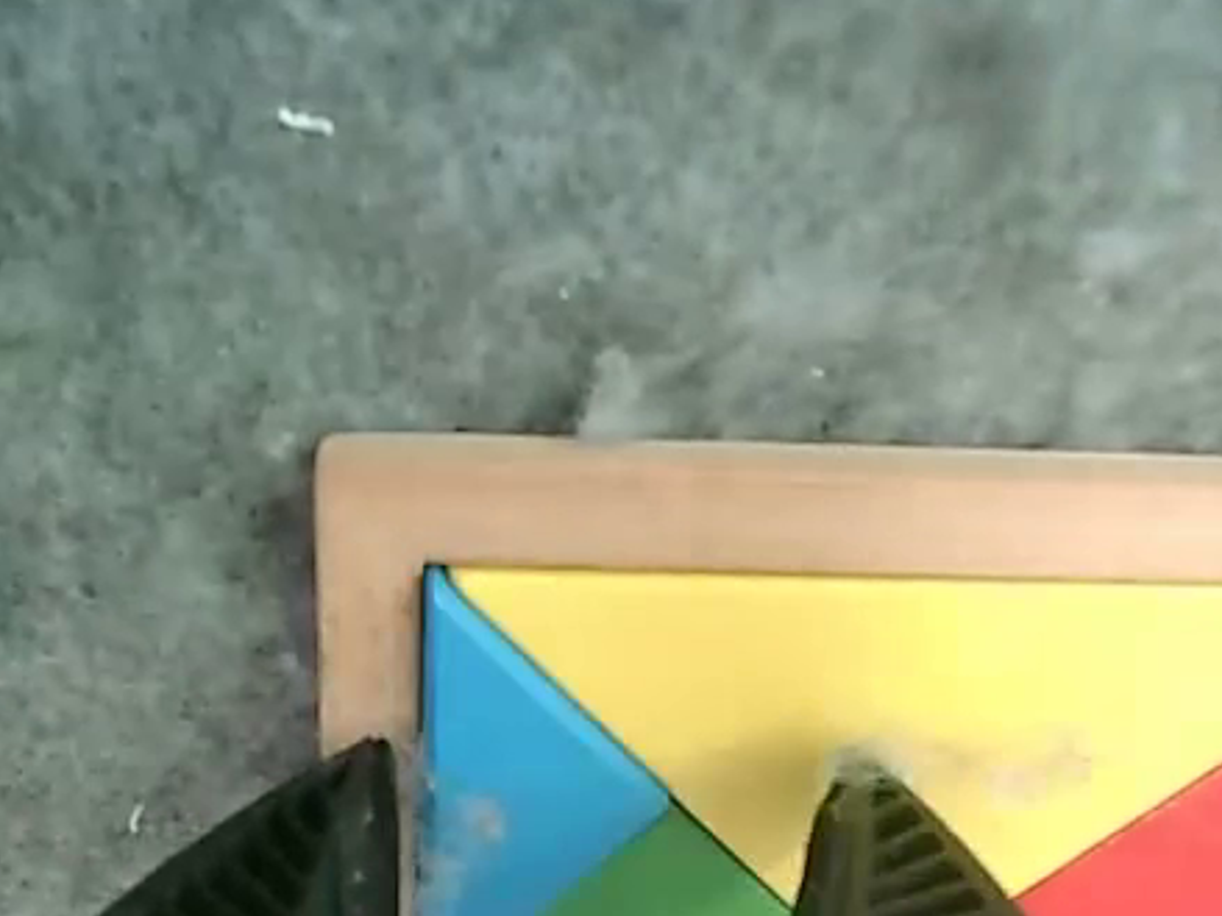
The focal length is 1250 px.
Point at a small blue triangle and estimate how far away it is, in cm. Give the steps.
Pixel: (538, 794)
Edge pixels: (429, 783), (660, 787)
Apparent size = √((660 - 429)² + (787 - 783)²) = 231 px
Actual size ≈ 2.3 cm
Depth = focal length · actual size / apparent size = 1250 · 2.3 / 231 = 12.4 cm
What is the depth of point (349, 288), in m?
0.112
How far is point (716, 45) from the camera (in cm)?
10.4
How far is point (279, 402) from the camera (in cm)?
11.6
